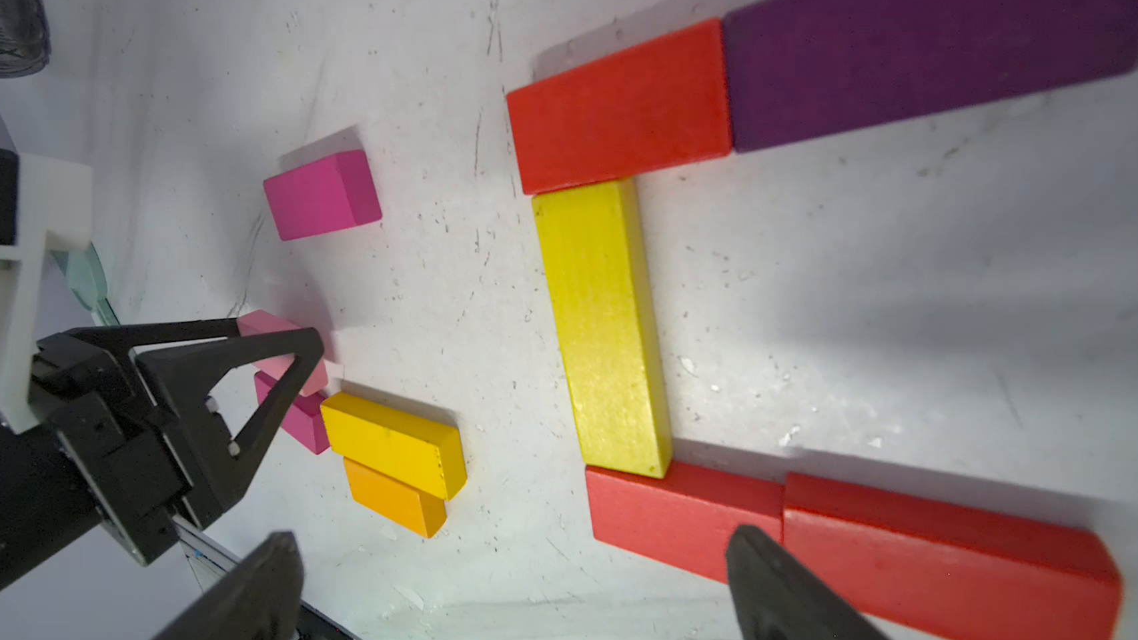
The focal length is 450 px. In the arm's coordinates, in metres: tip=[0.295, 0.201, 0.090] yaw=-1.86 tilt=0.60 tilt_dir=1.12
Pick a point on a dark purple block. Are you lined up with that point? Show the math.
Dark purple block: pixel (930, 24)
Where the gripper would land if lowered straight down: (623, 406)
Offset right in the image: about 0.049 m
Offset up in the image: about 0.097 m
Image right, in the arm's axes = (cos(yaw), sin(yaw)) = (cos(-1.86), sin(-1.86)) = (-0.285, -0.958)
Image up, in the arm's axes = (-sin(yaw), cos(yaw)) = (0.958, -0.285)
Move = offset right * image right + offset up * image up = 0.049 * (-0.285, -0.958) + 0.097 * (0.958, -0.285) = (0.079, -0.075) m
Target = tip + move = (0.295, 0.201) + (0.079, -0.075) = (0.374, 0.126) m
Distance to move = sqrt(0.079^2 + (-0.075)^2) = 0.109 m
Lined up (within 0.02 m)? 0.109 >= 0.02, so no
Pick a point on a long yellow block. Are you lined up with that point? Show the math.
Long yellow block: pixel (605, 329)
Where the gripper would land if lowered straight down: (623, 406)
Offset right in the image: about -0.008 m
Offset up in the image: about 0.024 m
Image right, in the arm's axes = (cos(yaw), sin(yaw)) = (cos(-1.86), sin(-1.86)) = (-0.285, -0.958)
Image up, in the arm's axes = (-sin(yaw), cos(yaw)) = (0.958, -0.285)
Move = offset right * image right + offset up * image up = -0.008 * (-0.285, -0.958) + 0.024 * (0.958, -0.285) = (0.025, 0.001) m
Target = tip + move = (0.295, 0.201) + (0.025, 0.001) = (0.320, 0.202) m
Distance to move = sqrt(0.025^2 + 0.001^2) = 0.025 m
Lined up (within 0.02 m)? 0.025 >= 0.02, so no
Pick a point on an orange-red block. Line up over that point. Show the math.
Orange-red block: pixel (622, 107)
Where the gripper would land if lowered straight down: (623, 406)
Offset right in the image: about -0.008 m
Offset up in the image: about 0.083 m
Image right, in the arm's axes = (cos(yaw), sin(yaw)) = (cos(-1.86), sin(-1.86)) = (-0.285, -0.958)
Image up, in the arm's axes = (-sin(yaw), cos(yaw)) = (0.958, -0.285)
Move = offset right * image right + offset up * image up = -0.008 * (-0.285, -0.958) + 0.083 * (0.958, -0.285) = (0.082, -0.016) m
Target = tip + move = (0.295, 0.201) + (0.082, -0.016) = (0.377, 0.185) m
Distance to move = sqrt(0.082^2 + (-0.016)^2) = 0.084 m
Lined up before moving (within 0.02 m)? 0.084 >= 0.02, so no
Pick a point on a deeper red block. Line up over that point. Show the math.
Deeper red block: pixel (952, 572)
Where the gripper would land if lowered straight down: (623, 406)
Offset right in the image: about 0.082 m
Offset up in the image: about -0.014 m
Image right, in the arm's axes = (cos(yaw), sin(yaw)) = (cos(-1.86), sin(-1.86)) = (-0.285, -0.958)
Image up, in the arm's axes = (-sin(yaw), cos(yaw)) = (0.958, -0.285)
Move = offset right * image right + offset up * image up = 0.082 * (-0.285, -0.958) + (-0.014) * (0.958, -0.285) = (-0.037, -0.075) m
Target = tip + move = (0.295, 0.201) + (-0.037, -0.075) = (0.258, 0.126) m
Distance to move = sqrt((-0.037)^2 + (-0.075)^2) = 0.084 m
Lined up before moving (within 0.02 m)? 0.084 >= 0.02, so no
